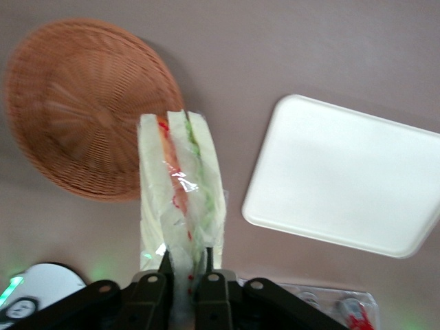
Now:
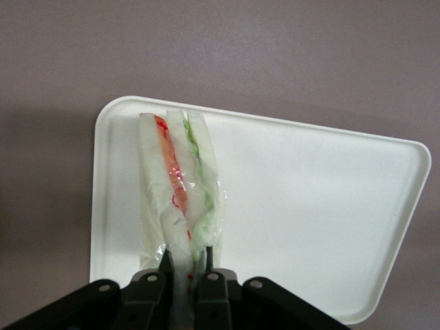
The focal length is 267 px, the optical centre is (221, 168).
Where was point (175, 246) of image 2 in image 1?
moved
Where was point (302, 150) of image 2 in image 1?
[385, 136]
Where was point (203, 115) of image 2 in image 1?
[330, 107]
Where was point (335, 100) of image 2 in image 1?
[414, 106]
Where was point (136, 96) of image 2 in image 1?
[296, 93]
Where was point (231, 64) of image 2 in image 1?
[353, 80]
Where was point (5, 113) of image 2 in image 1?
[229, 95]
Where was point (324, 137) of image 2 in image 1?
[402, 129]
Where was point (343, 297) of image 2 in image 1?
[392, 238]
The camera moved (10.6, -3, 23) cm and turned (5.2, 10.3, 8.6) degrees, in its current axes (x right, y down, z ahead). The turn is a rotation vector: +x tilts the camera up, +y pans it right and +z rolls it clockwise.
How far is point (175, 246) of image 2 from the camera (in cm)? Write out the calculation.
In image 1: it moved, so can't triangulate
Depth by eye ≈ 15.3 cm
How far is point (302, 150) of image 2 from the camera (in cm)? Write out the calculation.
In image 1: (385, 136)
Lens distortion: small
With the camera's turn undone = (385, 136) rotated by (-5.2, -10.3, -8.6) degrees = (320, 144)
Shift in x = 320 - 302 = 18 px
Pixels from centre = 320 - 221 = 99 px
Depth = (focal length × move right - pixels from centre × move ahead) / shift = (267 × 10.6 - 99 × 23) / 18 = (2830.2 - 2277) / 18 = 553.2 / 18 = 30.7 cm
